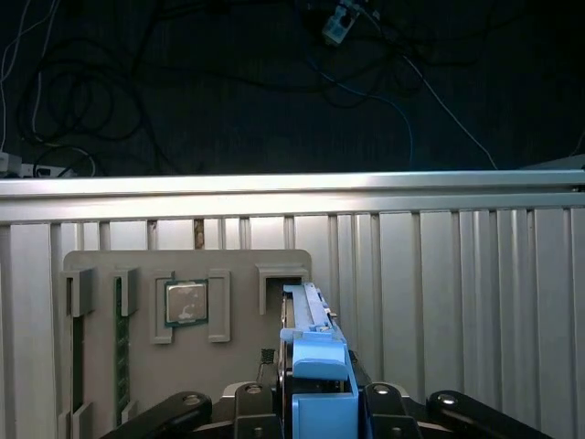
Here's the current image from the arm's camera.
Report the depth difference of the grey fixture at 101,265 with respect to the disk at 307,315. I need it in centimetres.
13.6 cm
is pixel 355,177 behind pixel 496,76 depth-wise
no
How much distance separates the camera from pixel 397,357? I need it in centimetres.
33.7 cm
Estimate the distance from the camera to pixel 406,361. I need it in centimetres.
33.8 cm
